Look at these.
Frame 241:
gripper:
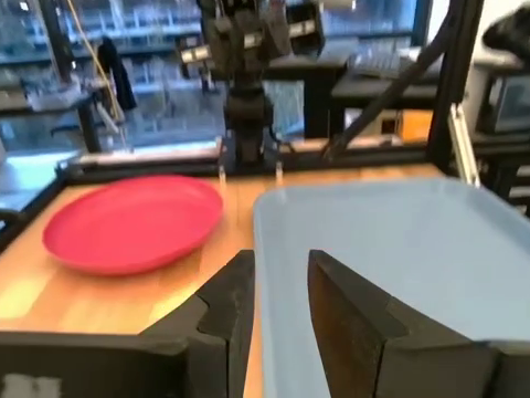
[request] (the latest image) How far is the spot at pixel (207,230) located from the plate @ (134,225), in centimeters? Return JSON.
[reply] {"result_cm": 14.0}
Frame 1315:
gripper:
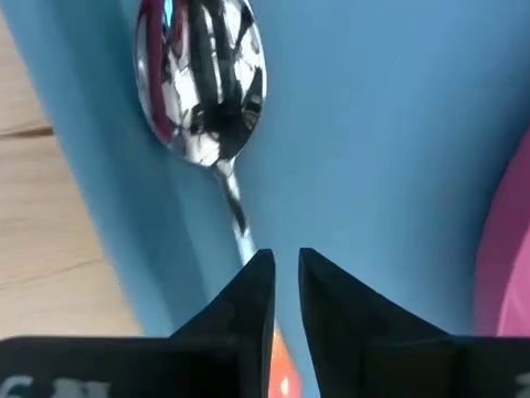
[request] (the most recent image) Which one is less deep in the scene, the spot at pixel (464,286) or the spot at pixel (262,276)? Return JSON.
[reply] {"result": "spot at pixel (262,276)"}
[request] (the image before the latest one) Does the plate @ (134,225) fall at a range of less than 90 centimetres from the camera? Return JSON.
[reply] {"result": true}
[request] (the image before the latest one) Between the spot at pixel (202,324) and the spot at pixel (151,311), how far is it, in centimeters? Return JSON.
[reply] {"result_cm": 35.7}
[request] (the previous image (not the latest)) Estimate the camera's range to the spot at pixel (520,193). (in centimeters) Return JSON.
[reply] {"result_cm": 73.9}
